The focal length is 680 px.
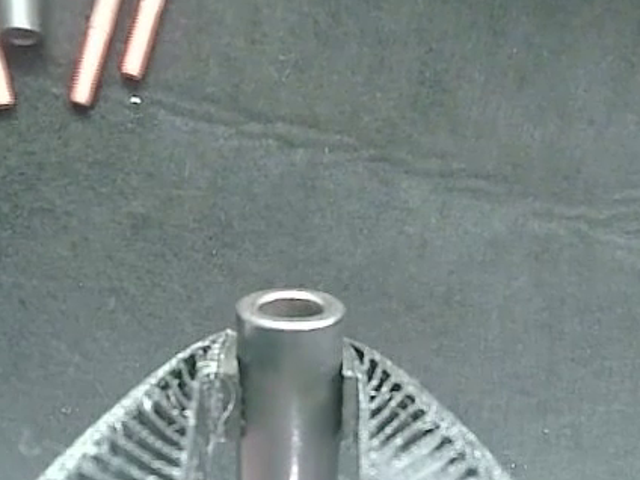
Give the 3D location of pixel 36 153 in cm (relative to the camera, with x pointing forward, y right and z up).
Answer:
(28.1, -11.6, 3.6)

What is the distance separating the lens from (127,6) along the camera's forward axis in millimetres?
292

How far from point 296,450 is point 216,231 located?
168mm

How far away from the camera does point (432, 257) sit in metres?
0.289

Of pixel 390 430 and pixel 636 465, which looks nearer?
pixel 390 430

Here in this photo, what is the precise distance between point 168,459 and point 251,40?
0.232 metres

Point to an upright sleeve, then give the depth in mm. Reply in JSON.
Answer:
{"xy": [290, 414], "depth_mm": 121}

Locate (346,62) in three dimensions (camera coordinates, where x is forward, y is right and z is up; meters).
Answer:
(0.299, 0.011, 0.077)

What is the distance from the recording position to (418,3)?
30.7cm

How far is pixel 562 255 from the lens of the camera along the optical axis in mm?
294

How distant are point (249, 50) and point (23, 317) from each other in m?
0.144

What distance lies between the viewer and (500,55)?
0.306m

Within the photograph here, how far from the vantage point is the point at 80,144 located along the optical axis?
283mm

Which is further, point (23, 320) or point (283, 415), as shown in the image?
point (23, 320)

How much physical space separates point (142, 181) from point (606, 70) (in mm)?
208

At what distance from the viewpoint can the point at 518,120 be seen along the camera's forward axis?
30.2cm

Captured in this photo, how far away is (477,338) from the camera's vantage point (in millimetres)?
285
